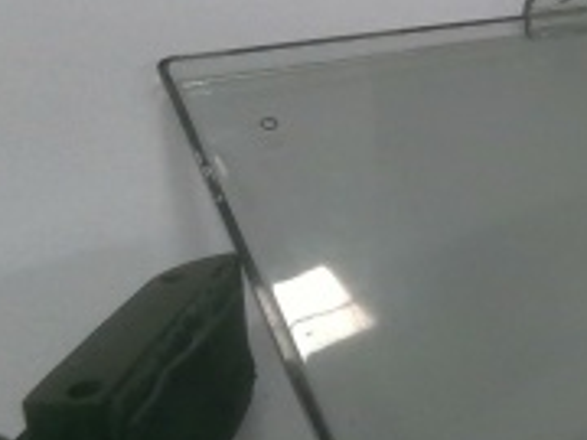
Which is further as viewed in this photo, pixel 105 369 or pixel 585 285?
pixel 585 285

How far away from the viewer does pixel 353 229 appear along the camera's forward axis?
13.1 cm

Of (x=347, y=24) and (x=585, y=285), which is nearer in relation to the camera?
(x=585, y=285)

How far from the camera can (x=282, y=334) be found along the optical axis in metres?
0.12

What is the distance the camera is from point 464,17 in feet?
0.52

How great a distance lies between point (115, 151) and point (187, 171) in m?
0.01

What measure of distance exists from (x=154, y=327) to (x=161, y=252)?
0.155ft

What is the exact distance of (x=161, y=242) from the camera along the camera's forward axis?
0.409 feet

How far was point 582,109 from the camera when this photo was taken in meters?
0.15

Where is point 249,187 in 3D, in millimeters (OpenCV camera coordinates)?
(-7, -6, 132)

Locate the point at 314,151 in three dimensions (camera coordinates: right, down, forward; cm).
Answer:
(0.5, -1.3, 13.7)

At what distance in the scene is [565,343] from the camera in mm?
125

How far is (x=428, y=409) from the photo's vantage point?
117 mm

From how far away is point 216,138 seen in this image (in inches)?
5.33

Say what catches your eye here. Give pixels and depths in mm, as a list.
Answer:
- lid (562, 285): 131 mm

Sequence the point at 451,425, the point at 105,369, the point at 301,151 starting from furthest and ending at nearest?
the point at 301,151, the point at 451,425, the point at 105,369

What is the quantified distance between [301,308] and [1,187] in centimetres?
5.2
